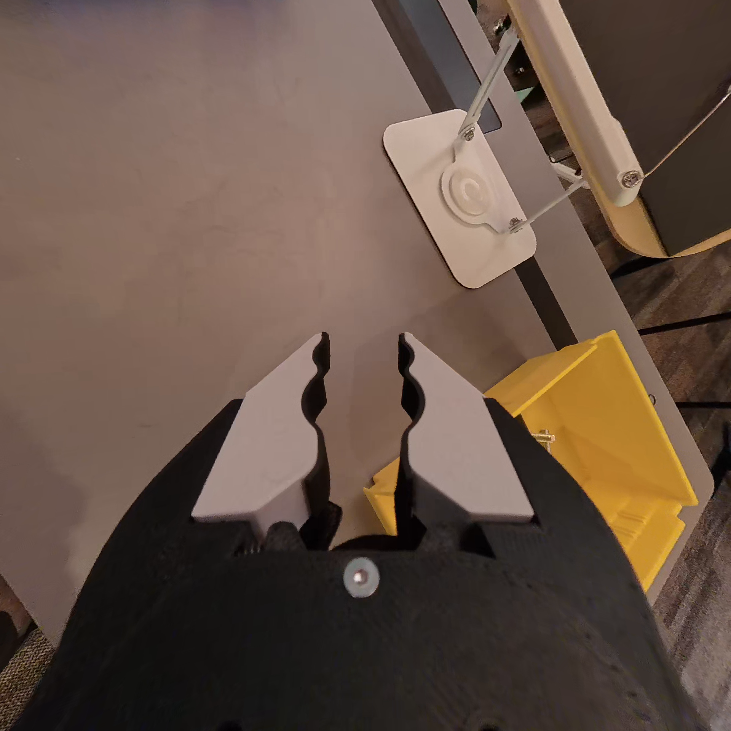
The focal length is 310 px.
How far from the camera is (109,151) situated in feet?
0.871

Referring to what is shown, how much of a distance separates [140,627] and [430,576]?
1.70 inches

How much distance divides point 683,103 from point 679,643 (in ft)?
7.694

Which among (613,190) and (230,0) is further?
(230,0)

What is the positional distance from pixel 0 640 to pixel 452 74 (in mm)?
759

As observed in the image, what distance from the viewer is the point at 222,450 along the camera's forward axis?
0.076m

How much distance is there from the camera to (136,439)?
244 millimetres

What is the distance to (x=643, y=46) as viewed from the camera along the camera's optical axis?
22.3cm

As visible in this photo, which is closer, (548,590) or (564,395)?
(548,590)

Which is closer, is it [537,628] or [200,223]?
[537,628]

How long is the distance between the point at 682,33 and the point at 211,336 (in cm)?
42.1

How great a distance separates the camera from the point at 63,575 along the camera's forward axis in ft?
0.711

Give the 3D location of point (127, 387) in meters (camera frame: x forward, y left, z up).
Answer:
(0.247, 0.191, -0.017)

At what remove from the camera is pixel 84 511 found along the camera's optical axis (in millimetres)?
226

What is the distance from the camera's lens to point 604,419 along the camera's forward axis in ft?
1.192

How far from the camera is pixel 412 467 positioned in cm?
7.2

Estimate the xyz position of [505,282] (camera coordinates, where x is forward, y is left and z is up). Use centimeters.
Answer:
(41.5, -19.0, 11.2)

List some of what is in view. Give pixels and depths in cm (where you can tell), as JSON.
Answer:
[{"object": "bolt", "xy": [544, 437]}, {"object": "tan-edged dark panel", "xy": [652, 118], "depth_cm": 23.0}, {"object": "bare grey table", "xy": [178, 198], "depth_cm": 28.1}, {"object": "yellow bin", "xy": [593, 435], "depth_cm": 38.4}]
